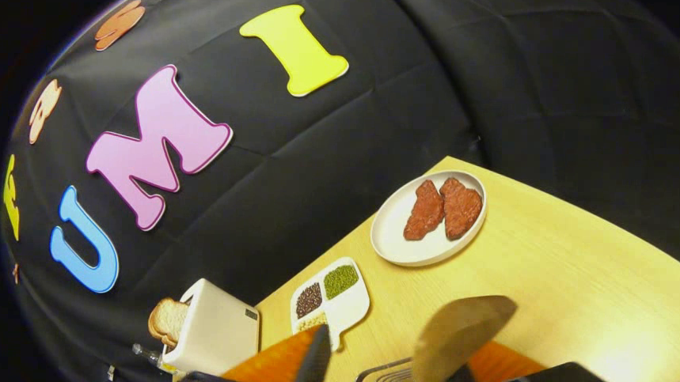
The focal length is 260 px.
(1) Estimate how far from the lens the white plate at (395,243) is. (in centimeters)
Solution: Approximately 40.1 cm.
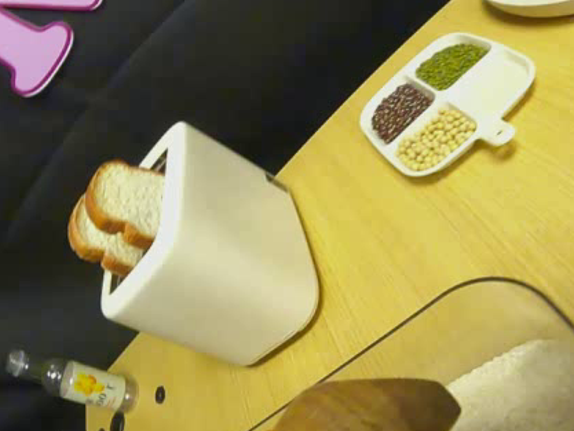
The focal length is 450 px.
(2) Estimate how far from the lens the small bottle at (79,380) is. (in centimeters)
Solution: Approximately 51.6 cm.
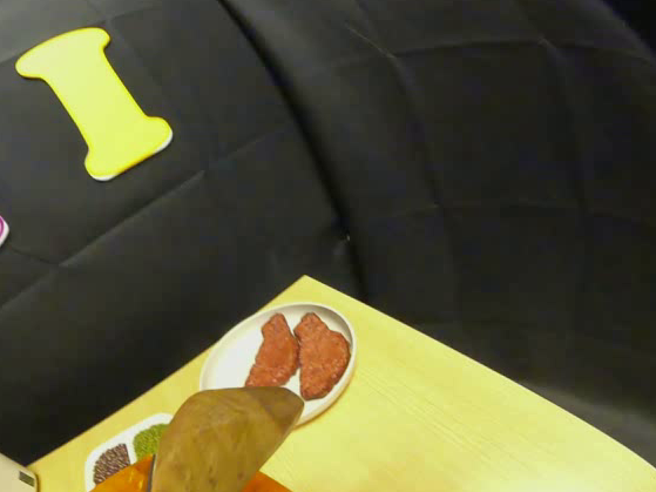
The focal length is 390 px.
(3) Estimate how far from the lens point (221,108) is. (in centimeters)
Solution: Approximately 66.6 cm.
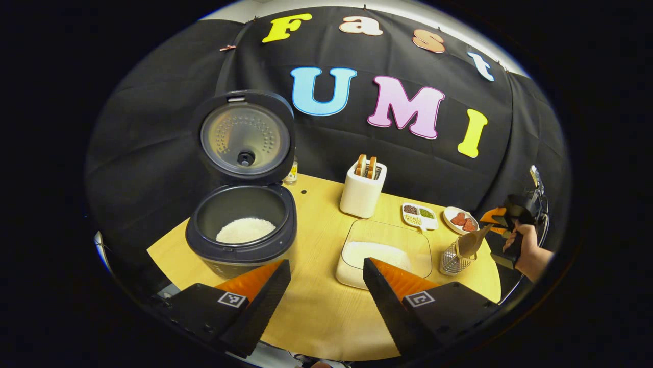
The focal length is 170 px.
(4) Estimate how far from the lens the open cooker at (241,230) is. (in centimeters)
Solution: Approximately 35.5 cm.
